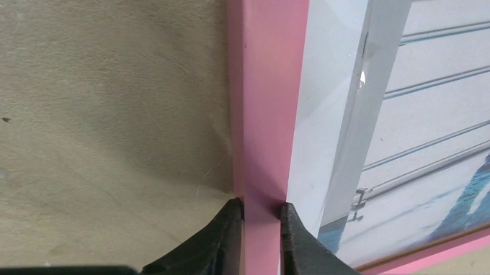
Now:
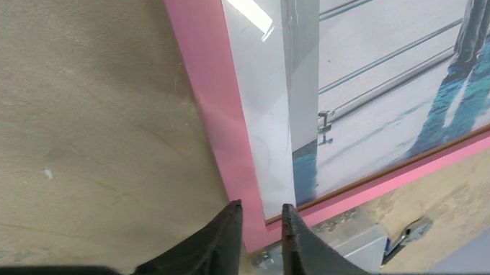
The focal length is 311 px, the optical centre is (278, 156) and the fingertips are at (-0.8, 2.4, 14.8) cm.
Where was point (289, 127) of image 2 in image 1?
[325, 200]
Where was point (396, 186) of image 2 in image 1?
[409, 271]
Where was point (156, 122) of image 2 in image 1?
[171, 223]
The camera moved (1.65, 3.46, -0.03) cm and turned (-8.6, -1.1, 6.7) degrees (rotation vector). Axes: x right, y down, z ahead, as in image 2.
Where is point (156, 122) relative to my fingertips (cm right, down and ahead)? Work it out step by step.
In image 1: (171, 223)
Lens distortion: small
With the camera's turn undone = (171, 223) rotated by (8.6, 1.1, -6.7) degrees = (186, 186)
Disparity in y = 186 − 122 = 64 px
Pixels from centre = 186 − 156 = 30 px
Depth = (focal length × move down − pixels from centre × move ahead) ÷ disparity = (311 × 3.46 − 30 × (-0.03)) ÷ 64 = (1076.06 − (-0.9)) ÷ 64 = 1076.96 ÷ 64 = 16.8 cm
Right of the camera = (x − centre x) × depth ÷ focal length = (156 − 278) × 16.8 ÷ 311 = -6.6 cm
Down from the camera = (y − centre y) × depth ÷ focal length = (122 − 156) × 16.8 ÷ 311 = -1.8 cm
From the fingertips = (right, down, depth) − fingertips = (-6.6, -1.8, 16.8) − (-0.8, 2.4, 14.8) = (-5.8, -4.2, 2.0) cm
Between the fingers? no
